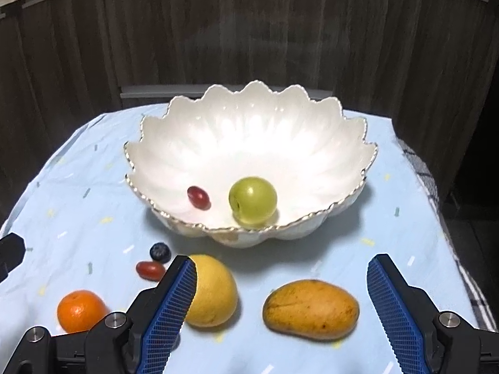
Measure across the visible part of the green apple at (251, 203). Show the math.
Actual span ~ 4.7 cm
Opposite edges: (228, 203), (276, 203)
Apparent span = 276 - 228 = 48 px
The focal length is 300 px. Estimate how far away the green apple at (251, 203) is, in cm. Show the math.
Distance from the camera = focal length * actual span / apparent span = 300 * 4.7 / 48 = 29.4 cm
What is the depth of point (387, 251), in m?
0.287
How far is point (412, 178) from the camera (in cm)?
36.6
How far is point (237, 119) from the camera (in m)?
0.436
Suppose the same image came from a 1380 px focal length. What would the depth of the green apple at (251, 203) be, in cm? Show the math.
Distance from the camera = focal length * actual span / apparent span = 1380 * 4.7 / 48 = 135.1 cm
